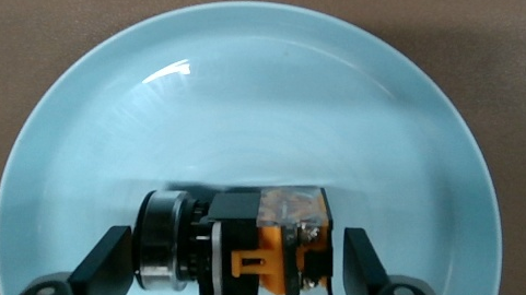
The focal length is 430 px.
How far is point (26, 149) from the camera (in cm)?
15.5
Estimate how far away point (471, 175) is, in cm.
15.2
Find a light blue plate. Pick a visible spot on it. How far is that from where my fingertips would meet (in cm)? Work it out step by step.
Where the fingertips would meet: pixel (237, 256), depth ≈ 16.4 cm
Light blue plate: pixel (224, 94), depth ≈ 16.1 cm
Forward = object depth − fingertip depth = 16.1 − 16.4 = -0.3 cm
Right of the fingertips ≈ -0.4 cm
Down from the fingertips ≈ -6.3 cm
Total distance = √(forward² + right² + down²) = √((-0.3)² + (-0.4)² + (-6.3)²) = 6.3 cm
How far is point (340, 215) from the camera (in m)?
0.17
